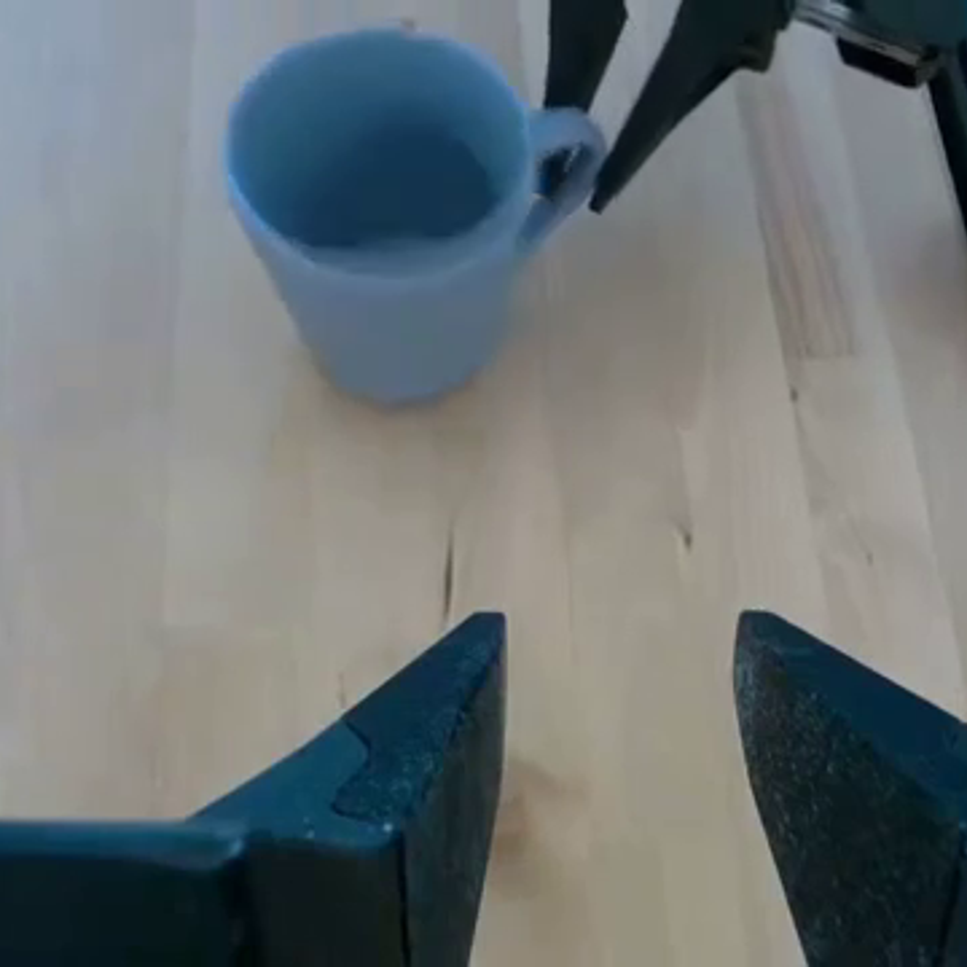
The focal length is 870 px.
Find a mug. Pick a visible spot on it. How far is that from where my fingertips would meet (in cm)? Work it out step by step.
Where the fingertips would meet: at (617, 644), depth: about 11.0 cm
Mug: at (388, 146), depth: about 29.2 cm
Forward = object depth - fingertip depth = 29.2 - 11.0 = 18.2 cm
Right of the fingertips: about -6.0 cm
Down from the fingertips: about -13.6 cm
Distance = sqrt(forward^2 + right^2 + down^2) = sqrt(18.2^2 + (-6.0)^2 + (-13.6)^2) = 23.5 cm
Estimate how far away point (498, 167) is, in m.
0.288
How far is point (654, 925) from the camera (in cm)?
28.0
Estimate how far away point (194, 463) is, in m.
0.312
